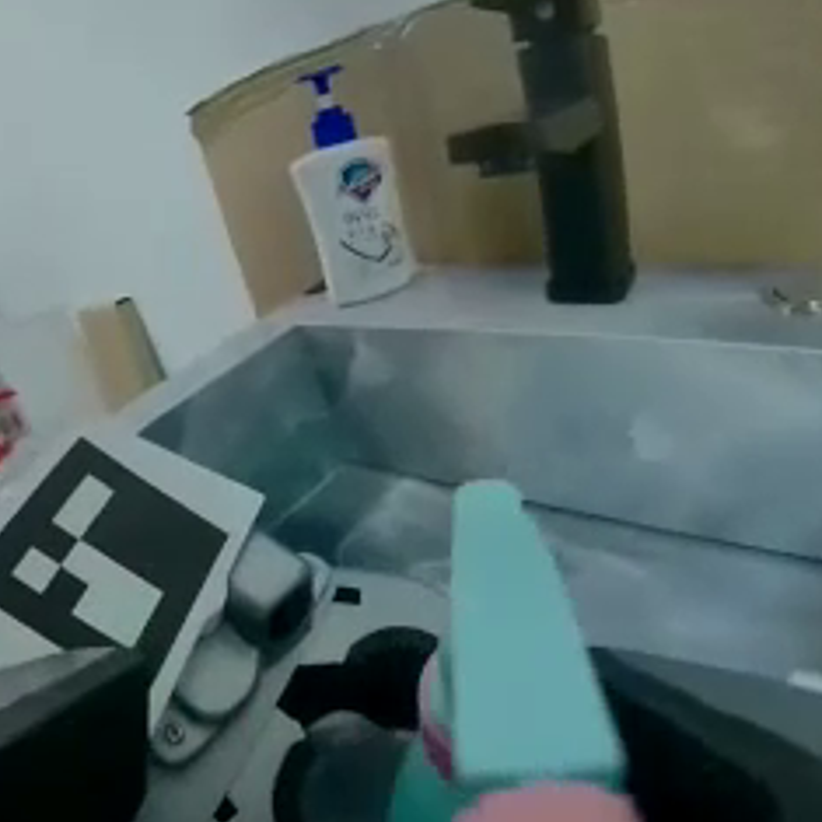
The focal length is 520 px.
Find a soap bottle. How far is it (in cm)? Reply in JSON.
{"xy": [348, 190], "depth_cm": 36.6}
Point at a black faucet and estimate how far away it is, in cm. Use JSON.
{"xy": [547, 138], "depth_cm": 18.7}
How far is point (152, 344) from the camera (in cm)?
95.5
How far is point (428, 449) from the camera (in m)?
0.385
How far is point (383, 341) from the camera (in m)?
0.357
